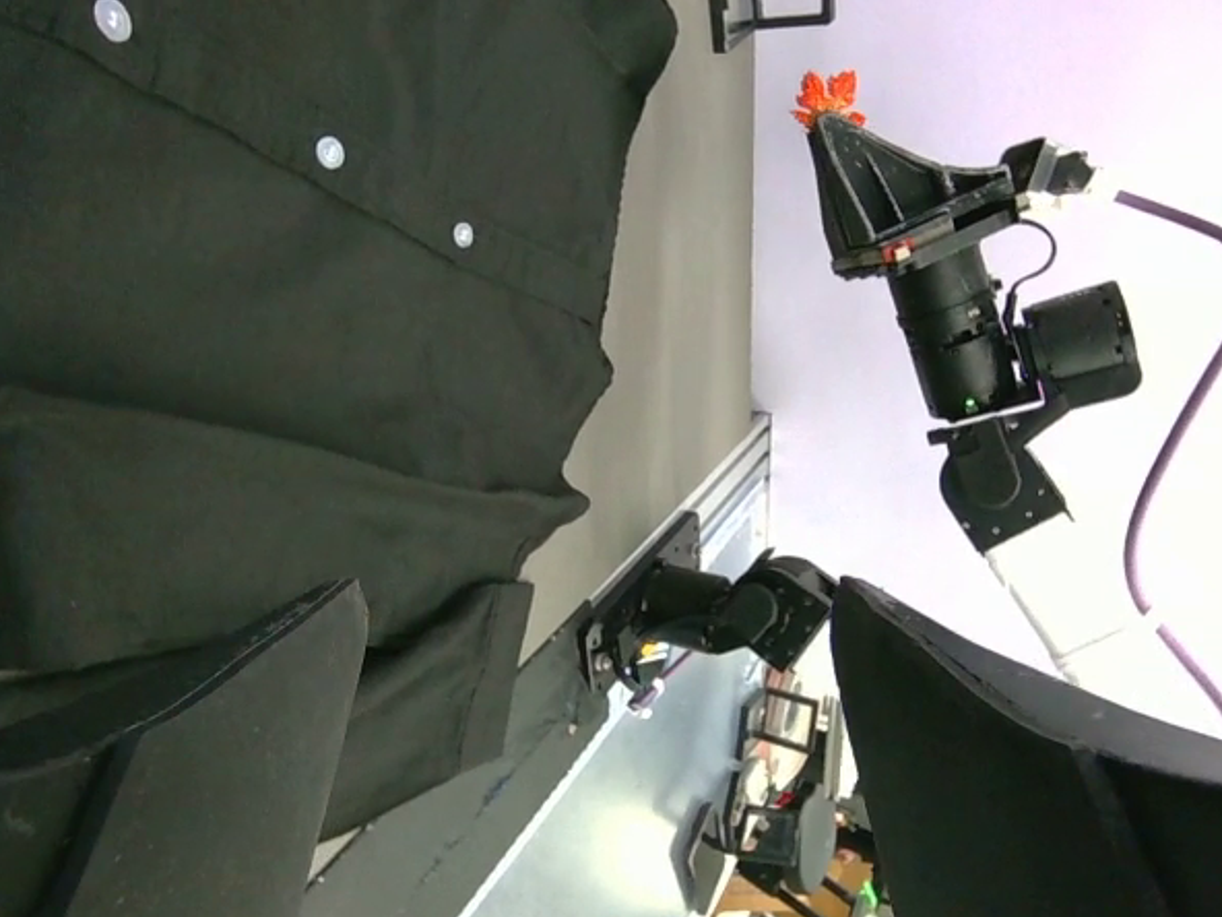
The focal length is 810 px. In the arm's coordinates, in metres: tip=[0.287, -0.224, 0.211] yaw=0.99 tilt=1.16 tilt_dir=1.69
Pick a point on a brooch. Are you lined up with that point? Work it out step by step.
Brooch: at (830, 93)
Spot straight below the gripper: (55, 489)
Offset right in the picture ≈ 0.395 m
Offset up in the picture ≈ 0.173 m
Picture right, in the arm's axes = (cos(yaw), sin(yaw)) = (cos(0.99), sin(0.99)) = (0.549, 0.836)
Picture up, in the arm's axes = (-sin(yaw), cos(yaw)) = (-0.836, 0.549)
Move = offset right · picture right + offset up · picture up = 0.395 · (0.549, 0.836) + 0.173 · (-0.836, 0.549) = (0.072, 0.425) m
Goal = tip + move = (0.287, -0.224) + (0.072, 0.425) = (0.359, 0.201) m
Length of the move = √(0.072² + 0.425²) = 0.431 m
Lined up (within 0.02 m)? 0.431 ≥ 0.02, so no
